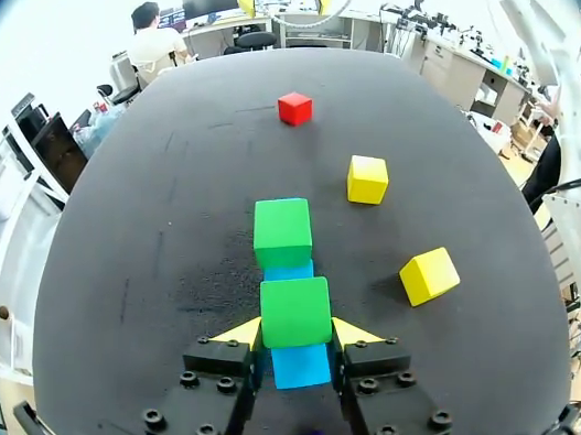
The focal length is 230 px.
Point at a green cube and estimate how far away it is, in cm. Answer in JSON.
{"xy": [297, 318], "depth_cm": 9.5}
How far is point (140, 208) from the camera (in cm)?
20.6
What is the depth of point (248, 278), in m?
0.17
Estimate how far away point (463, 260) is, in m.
0.17
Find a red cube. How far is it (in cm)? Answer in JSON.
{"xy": [293, 106], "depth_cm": 24.4}
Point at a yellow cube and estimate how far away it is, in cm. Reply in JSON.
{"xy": [429, 274], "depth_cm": 13.7}
